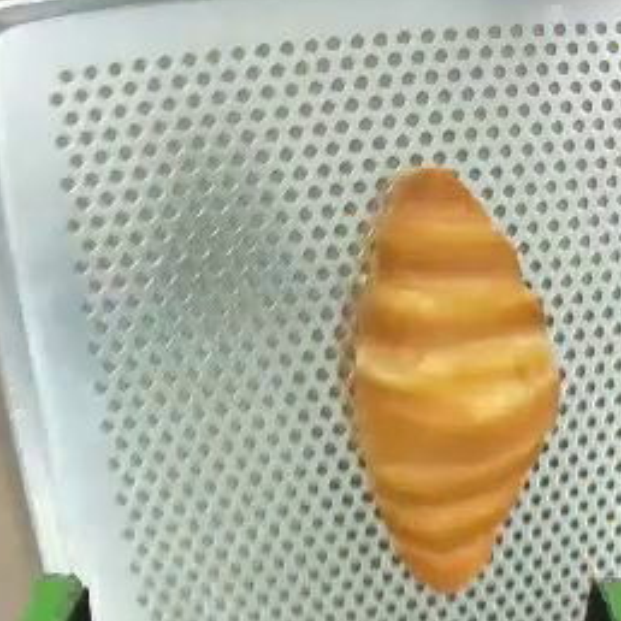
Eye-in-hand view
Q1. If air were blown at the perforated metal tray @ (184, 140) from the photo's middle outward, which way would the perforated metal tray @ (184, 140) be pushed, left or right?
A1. left

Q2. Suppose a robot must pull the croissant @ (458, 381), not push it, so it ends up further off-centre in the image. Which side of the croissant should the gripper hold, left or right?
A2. right

